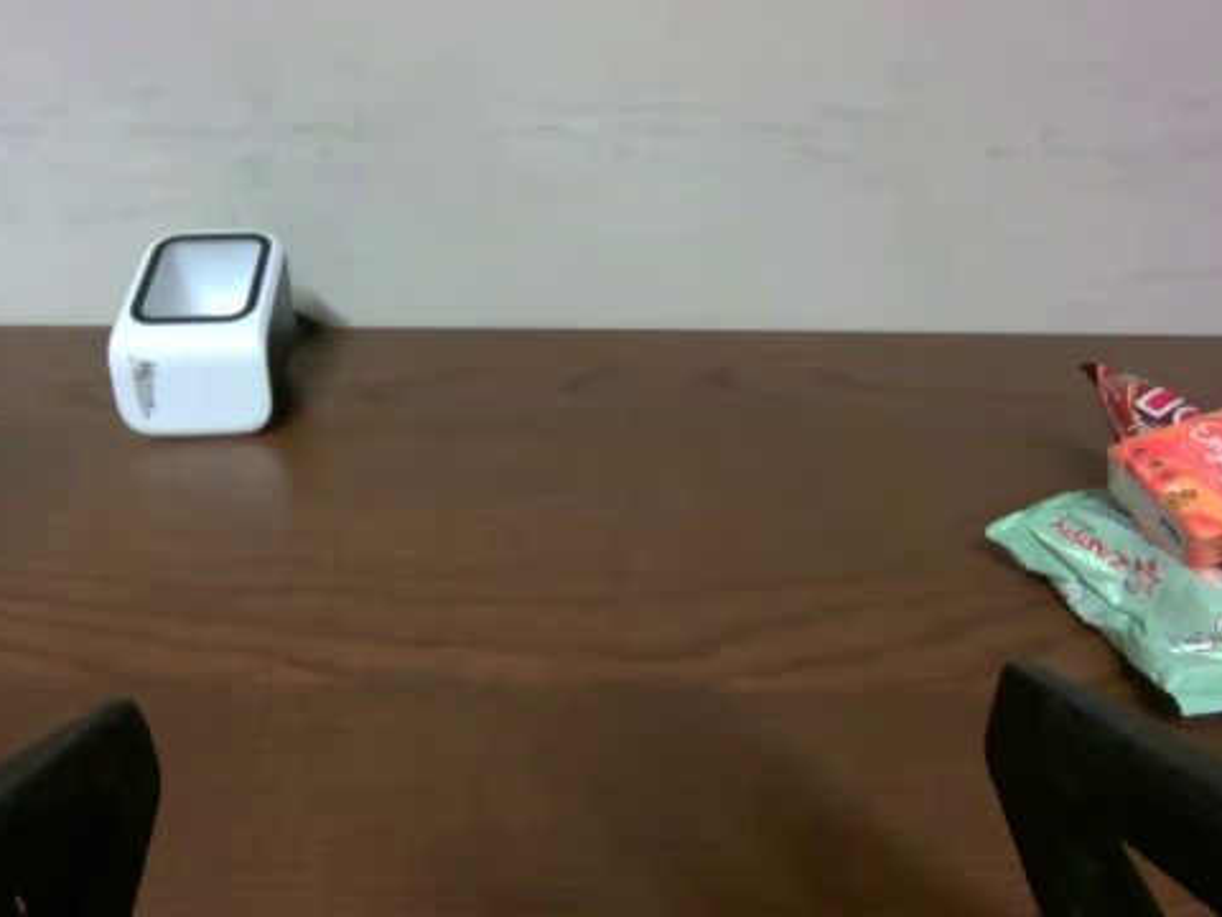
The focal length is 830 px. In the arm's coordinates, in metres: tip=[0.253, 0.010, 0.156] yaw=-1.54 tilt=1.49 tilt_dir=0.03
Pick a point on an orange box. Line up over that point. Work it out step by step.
Orange box: pixel (1207, 546)
Where the gripper would land: below the picture
Offset right in the picture ~ 0.251 m
Offset up in the picture ~ 0.192 m
Picture right, in the arm's axes = (cos(yaw), sin(yaw)) = (cos(-1.54), sin(-1.54)) = (0.031, -1.000)
Picture up, in the arm's axes = (-sin(yaw), cos(yaw)) = (1.000, 0.031)
Move = offset right * picture right + offset up * picture up = 0.251 * (0.031, -1.000) + 0.192 * (1.000, 0.031) = (0.200, -0.245) m
Goal = tip + move = (0.253, 0.010) + (0.200, -0.245) = (0.453, -0.235) m
Distance to move = sqrt(0.200**2 + (-0.245)**2) = 0.316 m
Lined up before moving (within 0.02 m)? 0.316 >= 0.02, so no
